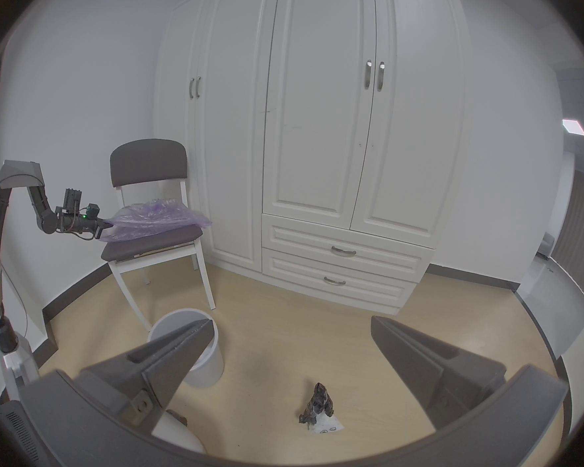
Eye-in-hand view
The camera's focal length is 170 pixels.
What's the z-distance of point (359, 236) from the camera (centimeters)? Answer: 69.1
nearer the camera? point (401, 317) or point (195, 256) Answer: point (401, 317)
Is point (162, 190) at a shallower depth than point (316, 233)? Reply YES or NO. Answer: NO
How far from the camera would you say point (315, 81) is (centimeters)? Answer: 49.9
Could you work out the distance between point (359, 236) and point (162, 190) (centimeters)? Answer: 121.4
